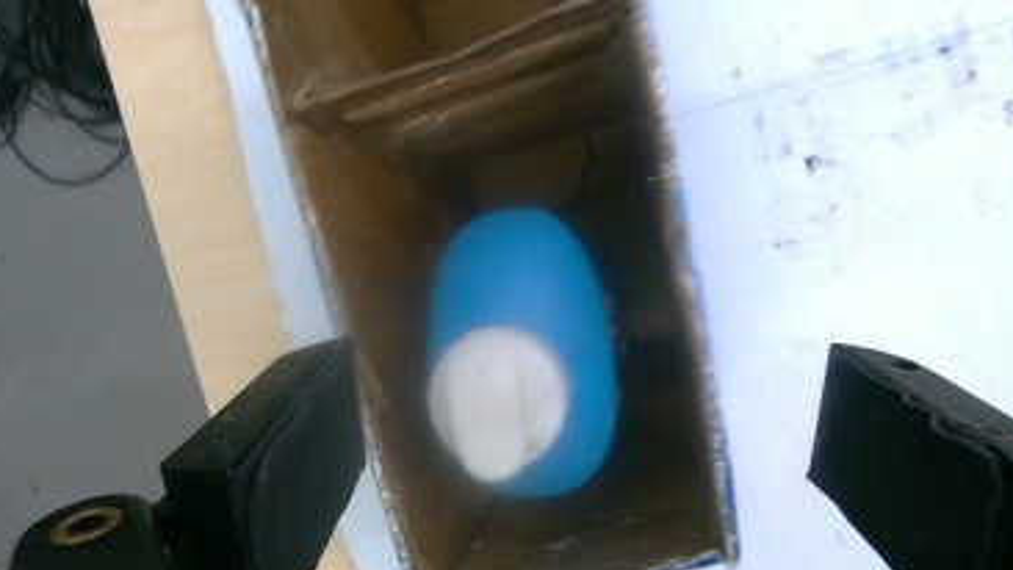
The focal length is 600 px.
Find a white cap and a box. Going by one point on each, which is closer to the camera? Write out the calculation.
White cap: at (499, 391), depth ≈ 13.6 cm
Box: at (471, 106), depth ≈ 21.3 cm
Comparison: 13.6 < 21.3
Answer: white cap
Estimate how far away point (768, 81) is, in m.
0.295
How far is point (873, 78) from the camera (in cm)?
28.7
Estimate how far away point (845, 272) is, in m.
0.301
